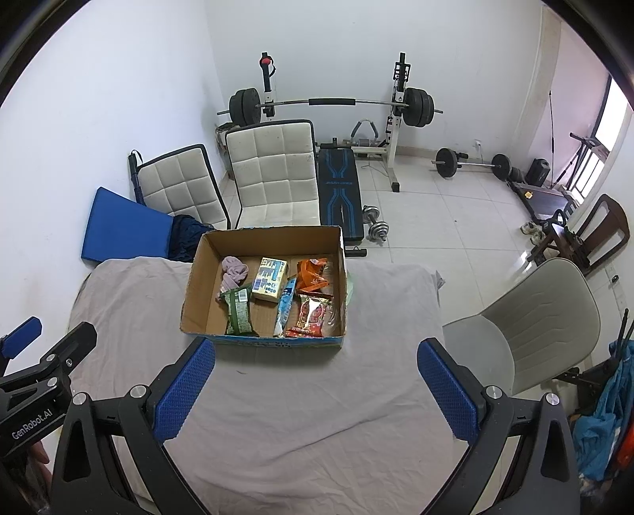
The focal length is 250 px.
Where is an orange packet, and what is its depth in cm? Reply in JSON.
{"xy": [313, 273], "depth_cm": 54.4}
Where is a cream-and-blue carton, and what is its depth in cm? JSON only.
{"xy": [270, 279], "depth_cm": 53.2}
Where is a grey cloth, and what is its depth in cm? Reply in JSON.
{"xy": [317, 396], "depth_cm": 43.0}
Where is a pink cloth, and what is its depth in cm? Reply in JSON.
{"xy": [233, 271], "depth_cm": 54.5}
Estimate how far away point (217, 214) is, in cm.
106.8
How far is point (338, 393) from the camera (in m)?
0.431
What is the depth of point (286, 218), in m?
1.107
